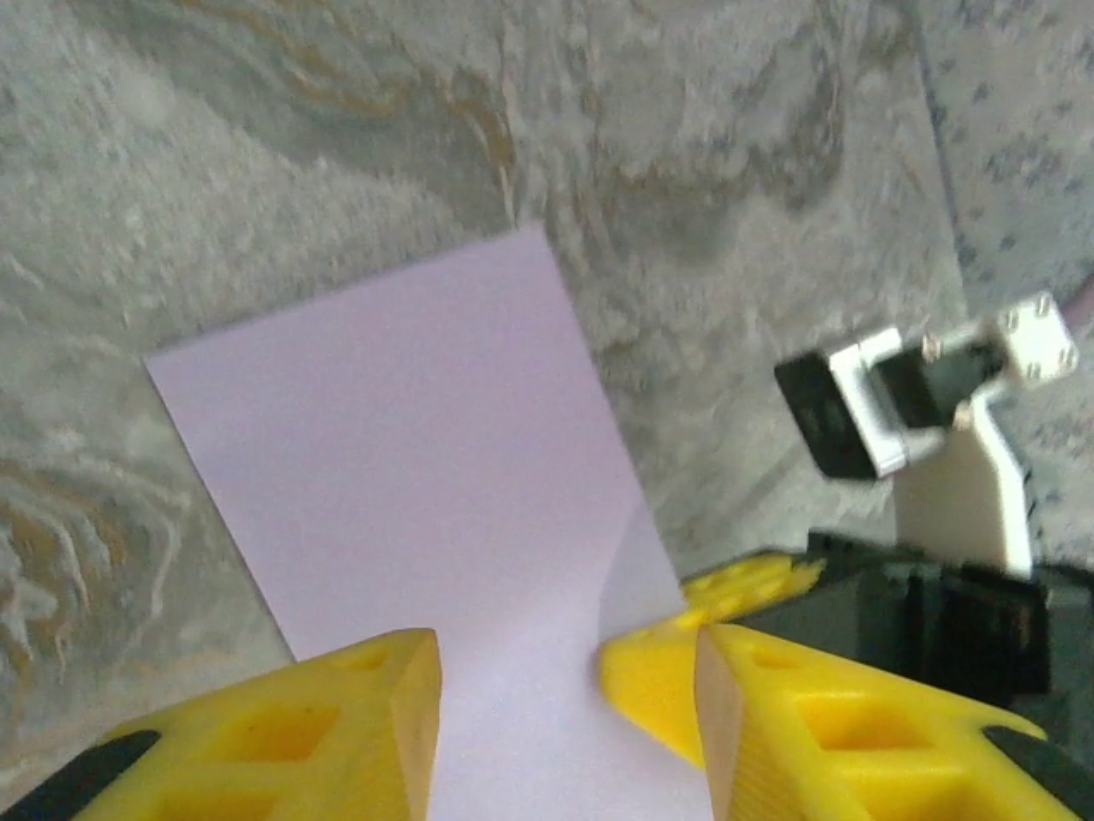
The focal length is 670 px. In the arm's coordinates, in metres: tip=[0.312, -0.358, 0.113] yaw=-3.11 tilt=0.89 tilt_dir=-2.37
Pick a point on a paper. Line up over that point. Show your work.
Paper: at (339, 486)
Where the gripper would land: (302, 586)
Error right in the picture: about 0.008 m
Error up in the picture: about 0.024 m
Picture right, in the arm's axes = (cos(yaw), sin(yaw)) = (cos(-3.11), sin(-3.11)) = (-1.000, -0.032)
Picture up, in the arm's axes = (-sin(yaw), cos(yaw)) = (0.032, -1.000)
Move = error right * picture right + error up * picture up = 0.008 * (-1.000, -0.032) + 0.024 * (0.032, -1.000) = (-0.007, -0.024) m
Target = tip + move = (0.312, -0.358) + (-0.007, -0.024) = (0.305, -0.382) m
Length of the move = sqrt((-0.007)^2 + (-0.024)^2) = 0.025 m
Lined up to begin with (within 0.02 m)? 0.025 >= 0.02, so no
